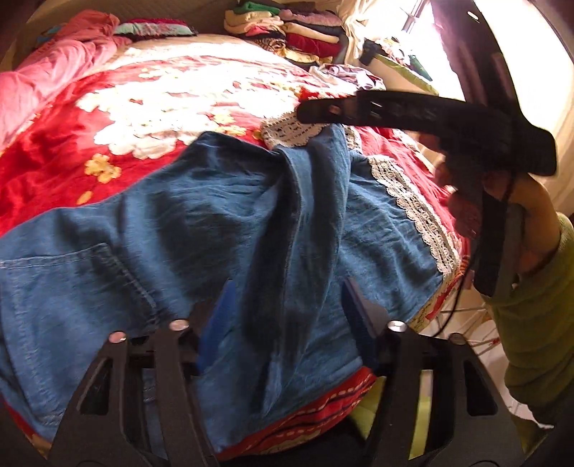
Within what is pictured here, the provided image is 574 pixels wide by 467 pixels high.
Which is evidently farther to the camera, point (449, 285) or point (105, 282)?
point (449, 285)

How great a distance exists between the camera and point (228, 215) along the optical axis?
141 mm

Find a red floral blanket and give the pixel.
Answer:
[72,158]

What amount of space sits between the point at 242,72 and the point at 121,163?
1.351 feet

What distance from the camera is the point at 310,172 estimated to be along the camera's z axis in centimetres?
19.6

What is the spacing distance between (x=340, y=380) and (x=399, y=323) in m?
0.097

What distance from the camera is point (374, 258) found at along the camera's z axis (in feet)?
0.634

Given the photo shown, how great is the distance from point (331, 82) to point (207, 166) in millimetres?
1541

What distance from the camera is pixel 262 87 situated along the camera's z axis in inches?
15.07

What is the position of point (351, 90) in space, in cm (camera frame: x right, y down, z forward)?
(44.2, -94.8, 125.1)

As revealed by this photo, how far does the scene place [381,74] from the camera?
141.9 cm

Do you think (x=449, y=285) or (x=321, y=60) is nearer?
(x=449, y=285)

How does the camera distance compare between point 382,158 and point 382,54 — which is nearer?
point 382,158

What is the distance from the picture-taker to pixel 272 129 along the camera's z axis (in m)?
0.257

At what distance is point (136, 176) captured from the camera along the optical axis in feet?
0.560

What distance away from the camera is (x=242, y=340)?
0.126 m

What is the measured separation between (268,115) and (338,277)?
0.264m

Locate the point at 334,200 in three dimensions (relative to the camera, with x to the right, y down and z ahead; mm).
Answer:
(38, -23, 174)
